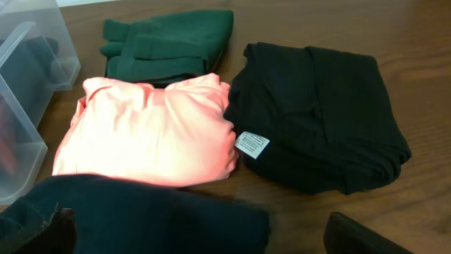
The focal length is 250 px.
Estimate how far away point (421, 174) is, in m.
0.227
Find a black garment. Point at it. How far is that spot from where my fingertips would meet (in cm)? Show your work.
Where the fingertips would meet: at (199, 232), depth ≈ 9.5 cm
Black garment: at (309, 101), depth ≈ 23.6 cm
Ahead = object depth − fingertip depth = 23.6 − 9.5 = 14.1 cm
Right of the fingertips ≈ 10.3 cm
Down from the fingertips ≈ -7.0 cm
Straight-line distance = √(ahead² + right² + down²) = √(14.1² + 10.3² + (-7.0)²) = 18.8 cm
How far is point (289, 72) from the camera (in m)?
0.258
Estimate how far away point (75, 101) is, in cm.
34.4
